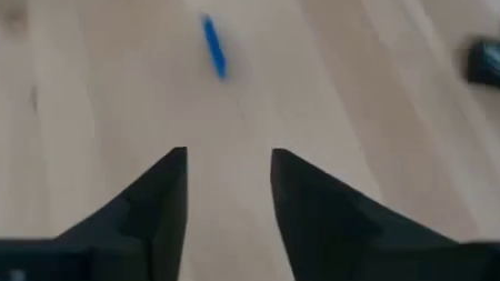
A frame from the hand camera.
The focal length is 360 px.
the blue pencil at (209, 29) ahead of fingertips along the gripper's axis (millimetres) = 195
